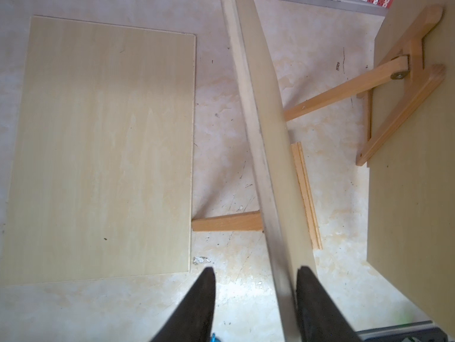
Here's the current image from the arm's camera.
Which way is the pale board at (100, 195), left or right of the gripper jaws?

Left.

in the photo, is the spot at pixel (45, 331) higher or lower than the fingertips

Lower.

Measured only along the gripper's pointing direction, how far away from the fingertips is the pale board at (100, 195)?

About 23.4 centimeters.

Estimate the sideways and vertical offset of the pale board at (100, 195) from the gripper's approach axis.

Left: 27.6 centimeters; down: 11.7 centimeters.

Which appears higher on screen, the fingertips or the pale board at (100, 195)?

The pale board at (100, 195).

